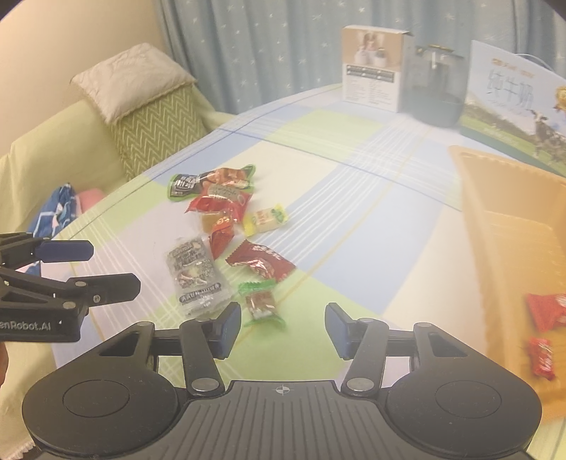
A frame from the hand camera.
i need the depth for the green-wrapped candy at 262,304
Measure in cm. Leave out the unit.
19.3

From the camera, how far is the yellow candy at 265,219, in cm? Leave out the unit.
26.1

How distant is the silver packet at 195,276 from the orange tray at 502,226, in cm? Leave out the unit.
33.1

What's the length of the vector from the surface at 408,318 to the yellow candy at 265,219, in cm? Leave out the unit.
16.0

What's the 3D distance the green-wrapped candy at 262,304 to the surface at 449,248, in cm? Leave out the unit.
18.8

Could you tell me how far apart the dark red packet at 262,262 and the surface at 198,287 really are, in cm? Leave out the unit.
5.6

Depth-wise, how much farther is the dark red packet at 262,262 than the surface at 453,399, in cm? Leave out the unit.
17.3

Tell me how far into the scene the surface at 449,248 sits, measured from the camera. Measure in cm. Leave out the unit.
22.6

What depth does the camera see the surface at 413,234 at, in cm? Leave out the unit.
24.3

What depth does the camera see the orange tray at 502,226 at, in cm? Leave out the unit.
22.8

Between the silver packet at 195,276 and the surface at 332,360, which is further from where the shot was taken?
silver packet at 195,276

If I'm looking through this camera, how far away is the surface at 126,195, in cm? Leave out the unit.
35.6

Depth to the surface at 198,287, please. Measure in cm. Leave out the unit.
20.1

